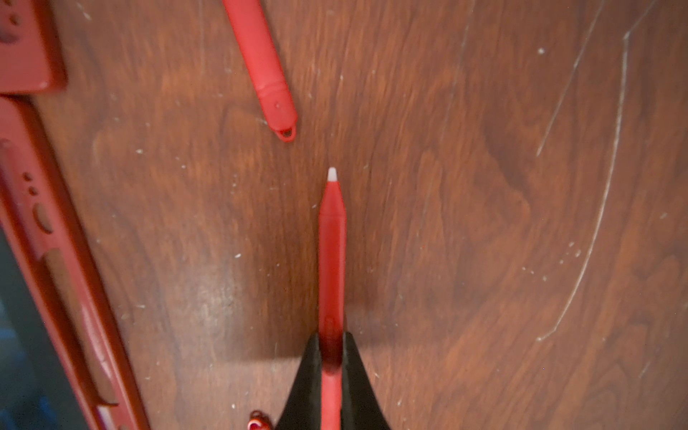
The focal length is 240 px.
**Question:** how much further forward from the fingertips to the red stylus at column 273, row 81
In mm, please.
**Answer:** 13 mm

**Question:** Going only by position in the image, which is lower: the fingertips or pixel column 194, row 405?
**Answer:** Pixel column 194, row 405

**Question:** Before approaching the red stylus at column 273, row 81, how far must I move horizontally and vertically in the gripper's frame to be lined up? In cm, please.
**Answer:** Left 2 cm; up 9 cm

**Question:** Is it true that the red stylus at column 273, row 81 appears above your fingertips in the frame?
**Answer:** Yes

